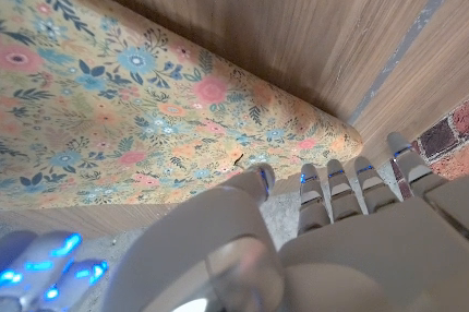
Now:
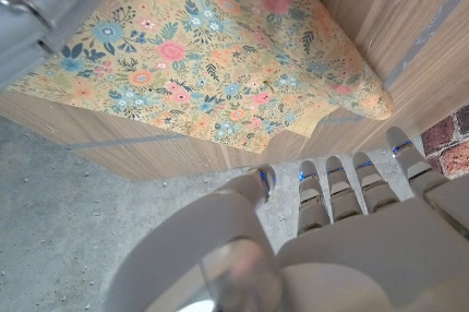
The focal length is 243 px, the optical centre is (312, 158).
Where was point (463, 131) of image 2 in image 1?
[428, 154]
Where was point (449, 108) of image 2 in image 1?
[415, 133]
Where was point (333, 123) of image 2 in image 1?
hidden
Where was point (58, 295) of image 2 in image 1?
out of view
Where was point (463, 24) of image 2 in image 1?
[423, 53]
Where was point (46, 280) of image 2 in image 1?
out of view
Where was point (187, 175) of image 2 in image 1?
[140, 227]
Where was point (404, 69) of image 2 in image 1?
[371, 97]
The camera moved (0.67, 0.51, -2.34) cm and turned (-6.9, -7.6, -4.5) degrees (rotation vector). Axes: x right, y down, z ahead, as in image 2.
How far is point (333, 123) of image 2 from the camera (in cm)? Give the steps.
Match in image 1: hidden, so can't triangulate
Estimated depth ≈ 47.8 cm
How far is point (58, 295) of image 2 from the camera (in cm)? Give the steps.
Match in image 1: out of view, so can't triangulate
Estimated depth ≈ 48.0 cm
